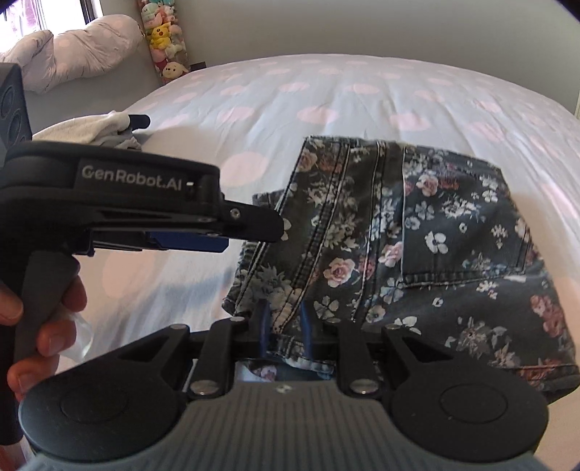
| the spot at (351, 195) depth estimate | 8in. |
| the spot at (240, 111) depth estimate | 17in. |
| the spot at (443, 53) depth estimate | 44in. |
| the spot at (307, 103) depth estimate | 17in. |
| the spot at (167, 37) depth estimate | 52in. |
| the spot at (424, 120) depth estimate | 14in. |
